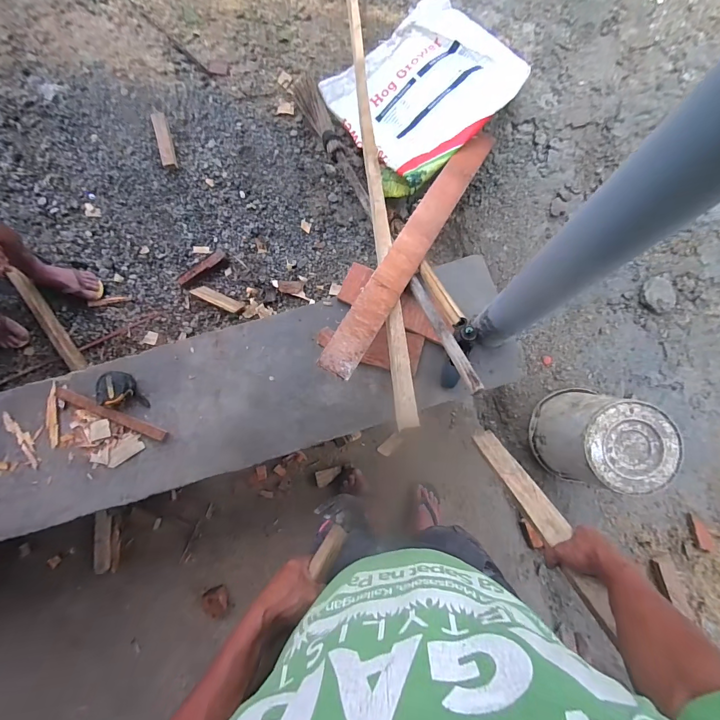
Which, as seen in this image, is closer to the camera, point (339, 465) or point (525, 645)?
point (525, 645)

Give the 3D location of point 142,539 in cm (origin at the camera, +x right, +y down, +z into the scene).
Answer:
(-76.8, 63.4, 125.6)

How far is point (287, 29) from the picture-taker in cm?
142.3

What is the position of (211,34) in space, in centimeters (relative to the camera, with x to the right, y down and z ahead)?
(-58.8, -129.1, 141.3)

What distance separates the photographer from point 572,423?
1.060 m

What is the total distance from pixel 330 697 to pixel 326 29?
1.953 m

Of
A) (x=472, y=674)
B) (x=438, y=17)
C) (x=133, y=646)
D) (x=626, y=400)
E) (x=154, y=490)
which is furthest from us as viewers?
(x=438, y=17)

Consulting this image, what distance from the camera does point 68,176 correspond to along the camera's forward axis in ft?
4.278

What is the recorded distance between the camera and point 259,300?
131.4cm

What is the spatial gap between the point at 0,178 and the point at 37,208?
0.151m

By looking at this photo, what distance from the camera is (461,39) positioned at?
1282 mm

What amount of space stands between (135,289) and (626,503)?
1920mm

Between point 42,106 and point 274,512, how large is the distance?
5.595 ft

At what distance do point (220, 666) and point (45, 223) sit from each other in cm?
159.9

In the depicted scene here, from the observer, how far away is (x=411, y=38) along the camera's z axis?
134.0cm

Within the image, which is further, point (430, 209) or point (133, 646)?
point (133, 646)

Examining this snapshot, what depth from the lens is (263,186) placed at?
4.449 feet

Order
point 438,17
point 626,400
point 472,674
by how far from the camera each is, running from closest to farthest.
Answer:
point 472,674 → point 626,400 → point 438,17

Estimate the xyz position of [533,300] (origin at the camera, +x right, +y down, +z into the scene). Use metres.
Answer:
(0.300, -0.103, 0.615)

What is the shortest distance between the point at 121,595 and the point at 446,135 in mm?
1947

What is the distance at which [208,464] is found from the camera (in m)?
0.842

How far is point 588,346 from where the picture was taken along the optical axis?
129.1cm

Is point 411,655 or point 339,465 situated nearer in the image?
point 411,655
